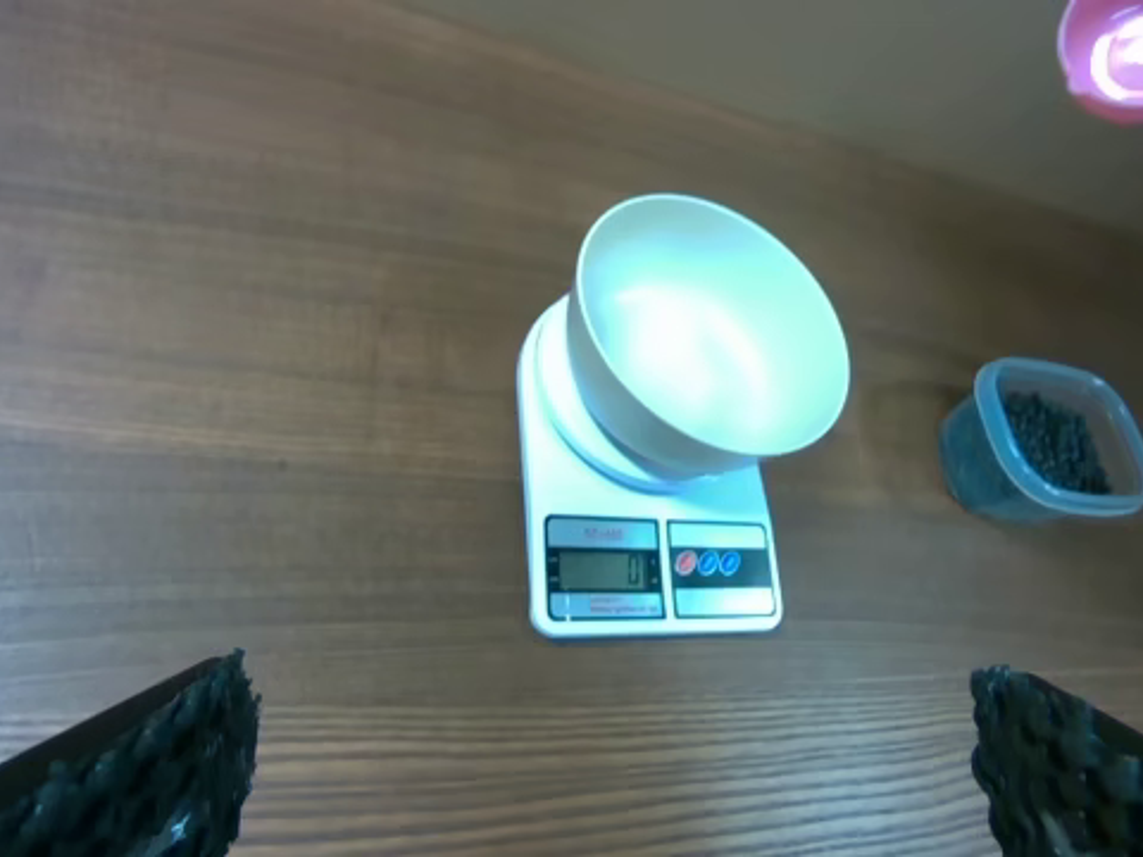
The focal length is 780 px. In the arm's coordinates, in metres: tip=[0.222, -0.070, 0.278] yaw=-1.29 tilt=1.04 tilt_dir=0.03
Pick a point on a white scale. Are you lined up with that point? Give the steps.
White scale: pixel (653, 555)
Where the gripper would land if lowered straight down: (355, 824)
Offset right in the picture: about 0.133 m
Offset up in the picture: about 0.136 m
Picture right, in the arm's axes = (cos(yaw), sin(yaw)) = (cos(-1.29), sin(-1.29)) = (0.277, -0.961)
Picture up, in the arm's axes = (-sin(yaw), cos(yaw)) = (0.961, 0.277)
Move = offset right * picture right + offset up * picture up = 0.133 * (0.277, -0.961) + 0.136 * (0.961, 0.277) = (0.168, -0.090) m
New position = tip + move = (0.222, -0.070) + (0.168, -0.090) = (0.390, -0.160) m
Distance to move = sqrt(0.168^2 + (-0.090)^2) = 0.191 m
Lined up (within 0.02 m)? 0.191 >= 0.02, so no
